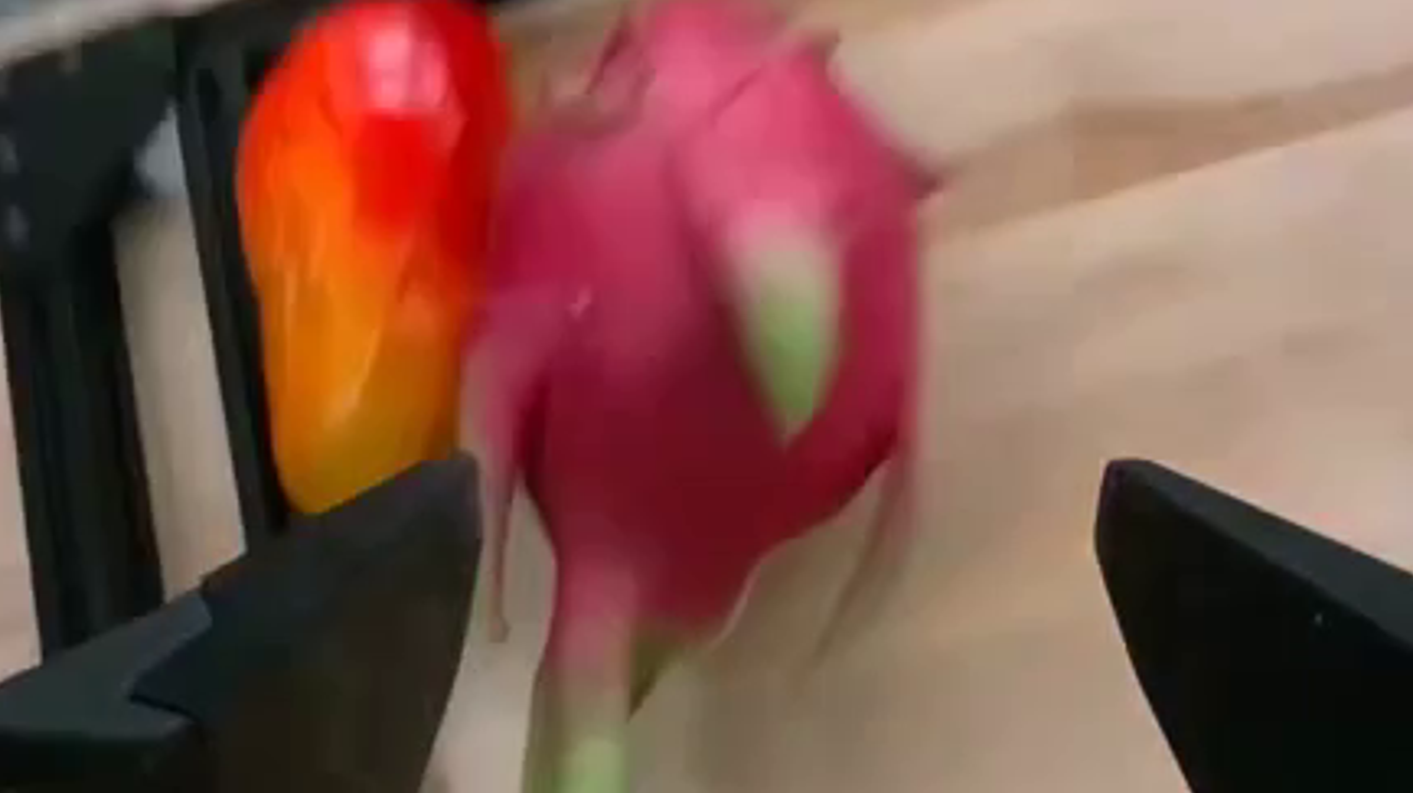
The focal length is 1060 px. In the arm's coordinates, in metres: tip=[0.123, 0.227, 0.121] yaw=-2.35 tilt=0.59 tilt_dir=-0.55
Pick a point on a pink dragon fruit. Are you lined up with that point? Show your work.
Pink dragon fruit: at (693, 318)
Spot straight below the gripper: (851, 538)
Error right in the image ≈ -0.023 m
Error up in the image ≈ 0.036 m
Image right, in the arm's axes = (cos(yaw), sin(yaw)) = (cos(-2.35), sin(-2.35)) = (-0.703, -0.711)
Image up, in the arm's axes = (-sin(yaw), cos(yaw)) = (0.711, -0.703)
Move = error right · image right + error up · image up = -0.023 · (-0.703, -0.711) + 0.036 · (0.711, -0.703) = (0.042, -0.009) m
New position = tip + move = (0.123, 0.227) + (0.042, -0.009) = (0.165, 0.218) m
Length of the move = √(0.042² + (-0.009)²) = 0.043 m
Lined up (within 0.02 m)? 0.043 ≥ 0.02, so no
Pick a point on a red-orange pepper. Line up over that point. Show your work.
Red-orange pepper: at (370, 236)
Spot straight below the gripper: (851, 538)
Error right in the image ≈ -0.106 m
Error up in the image ≈ 0.068 m
Image right, in the arm's axes = (cos(yaw), sin(yaw)) = (cos(-2.35), sin(-2.35)) = (-0.703, -0.711)
Image up, in the arm's axes = (-sin(yaw), cos(yaw)) = (0.711, -0.703)
Move = error right · image right + error up · image up = -0.106 · (-0.703, -0.711) + 0.068 · (0.711, -0.703) = (0.123, 0.028) m
New position = tip + move = (0.123, 0.227) + (0.123, 0.028) = (0.246, 0.255) m
Length of the move = √(0.123² + 0.028²) = 0.126 m
Lined up to begin with (within 0.02 m)? 0.126 ≥ 0.02, so no
